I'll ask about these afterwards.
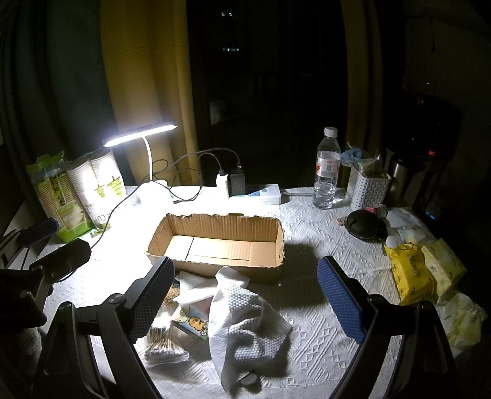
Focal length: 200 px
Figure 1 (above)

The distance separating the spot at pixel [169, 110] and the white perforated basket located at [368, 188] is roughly 675 millimetres.
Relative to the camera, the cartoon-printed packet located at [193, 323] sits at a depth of 261 millimetres.
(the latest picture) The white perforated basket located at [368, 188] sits 462 millimetres from the camera.
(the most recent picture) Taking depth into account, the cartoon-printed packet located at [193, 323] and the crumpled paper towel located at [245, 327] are 82 millimetres apart.
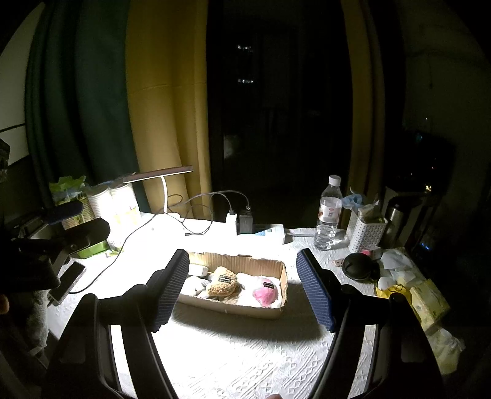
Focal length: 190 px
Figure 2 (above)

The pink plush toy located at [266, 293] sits 348 millimetres from the camera.
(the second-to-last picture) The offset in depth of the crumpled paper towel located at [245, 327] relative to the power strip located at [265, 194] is -322 millimetres.
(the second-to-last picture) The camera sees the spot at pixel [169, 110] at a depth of 609 millimetres.
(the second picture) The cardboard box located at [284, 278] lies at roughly 387 millimetres from the camera.
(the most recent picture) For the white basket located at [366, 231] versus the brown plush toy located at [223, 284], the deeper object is the white basket.
